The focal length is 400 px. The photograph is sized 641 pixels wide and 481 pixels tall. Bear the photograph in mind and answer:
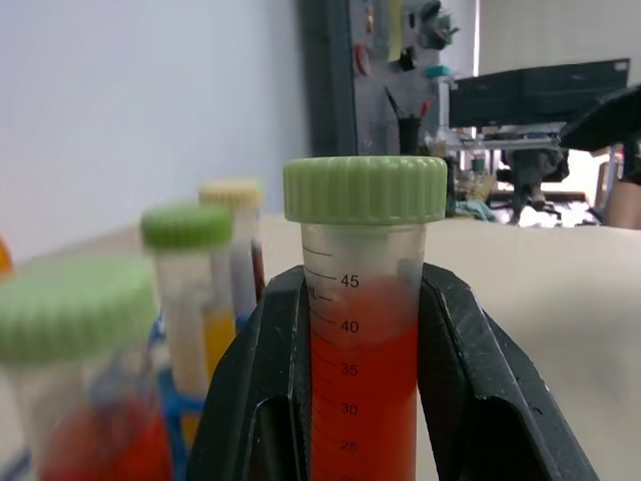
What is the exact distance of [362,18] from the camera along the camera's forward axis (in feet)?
3.595

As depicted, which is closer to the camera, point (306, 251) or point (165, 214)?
point (306, 251)

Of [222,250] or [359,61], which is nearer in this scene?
[222,250]

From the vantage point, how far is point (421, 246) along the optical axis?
0.260 ft

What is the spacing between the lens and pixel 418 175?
72 mm

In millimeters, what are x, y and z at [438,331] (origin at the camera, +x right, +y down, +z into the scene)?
(21, 16, 72)

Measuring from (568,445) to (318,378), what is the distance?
0.154ft

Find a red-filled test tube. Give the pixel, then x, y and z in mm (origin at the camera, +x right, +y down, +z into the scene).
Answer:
(363, 330), at (8, 18, 78)

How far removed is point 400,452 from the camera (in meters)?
0.086

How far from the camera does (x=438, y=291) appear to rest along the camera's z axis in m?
0.078

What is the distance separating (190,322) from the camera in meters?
0.156

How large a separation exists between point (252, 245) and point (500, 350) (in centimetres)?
17.3

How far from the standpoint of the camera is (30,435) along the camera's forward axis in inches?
3.55

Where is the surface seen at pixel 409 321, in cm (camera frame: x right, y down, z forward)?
(1.8, 1.6, 8.0)

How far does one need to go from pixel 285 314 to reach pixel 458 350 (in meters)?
0.031

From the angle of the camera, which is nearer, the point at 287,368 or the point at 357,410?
the point at 287,368

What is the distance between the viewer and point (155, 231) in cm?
14.3
